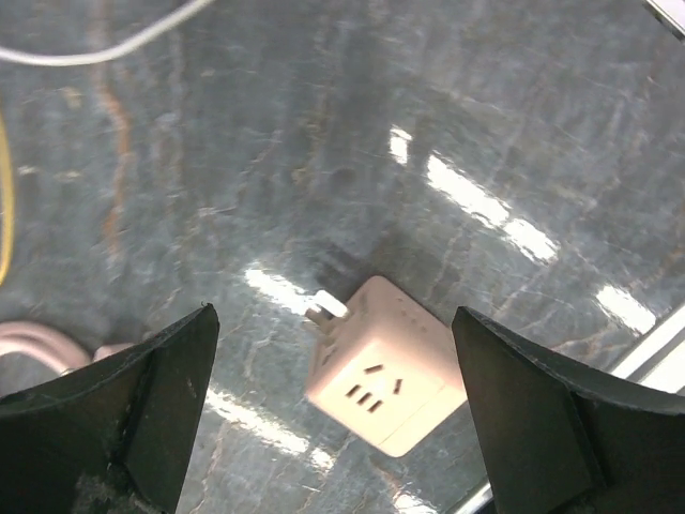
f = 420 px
(1) Camera-to-surface at (218, 420) range? A rough figure will do. Write numbers in words.
Solution: twenty-six centimetres
(2) How far into the scene is the surface at (603, 214), counting from the camera? A rough figure will do. Write numbers in words.
Solution: twenty-one centimetres
(3) Please tell me whether the surface at (374, 404) or the surface at (244, 359) is farther from the camera.
Solution: the surface at (244, 359)
(4) Give the depth of the surface at (637, 33) relative to the camera. A rough figure will do. Write numbers in words.
Solution: nineteen centimetres
(5) How far from the surface at (218, 420) is the surface at (374, 404)? A rough figure will do. Write numbers in words.
Solution: thirteen centimetres
(6) Find the depth of the surface at (641, 224). A rough figure will do. Write numbers in words.
Solution: twenty-one centimetres
(7) Next, the distance between the surface at (603, 214) and the surface at (641, 224). A rough figure will do. Write numbers in words.
Solution: two centimetres
